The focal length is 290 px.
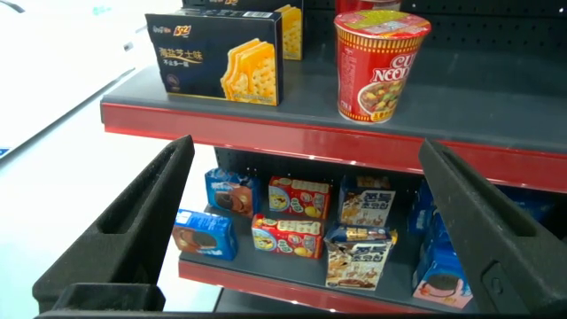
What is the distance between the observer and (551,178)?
268 mm

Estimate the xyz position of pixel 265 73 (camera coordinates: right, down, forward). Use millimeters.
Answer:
(-20, -97, 314)

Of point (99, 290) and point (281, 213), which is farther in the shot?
point (281, 213)

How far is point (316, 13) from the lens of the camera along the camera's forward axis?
1.642 ft

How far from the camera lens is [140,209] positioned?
0.087 metres

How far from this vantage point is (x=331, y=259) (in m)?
0.522

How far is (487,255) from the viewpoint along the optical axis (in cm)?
8.3

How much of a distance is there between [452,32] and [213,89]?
420 mm

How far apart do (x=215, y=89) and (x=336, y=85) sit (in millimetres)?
151

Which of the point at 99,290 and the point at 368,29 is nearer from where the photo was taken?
the point at 99,290

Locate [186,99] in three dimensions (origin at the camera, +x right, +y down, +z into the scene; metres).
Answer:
(-0.113, -0.074, 0.335)

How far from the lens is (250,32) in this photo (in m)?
0.294

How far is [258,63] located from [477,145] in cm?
23.2

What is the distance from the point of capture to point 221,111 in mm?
310

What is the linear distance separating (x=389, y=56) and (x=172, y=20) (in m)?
0.218

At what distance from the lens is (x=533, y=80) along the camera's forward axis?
0.405m

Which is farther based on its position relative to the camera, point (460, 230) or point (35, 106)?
point (35, 106)
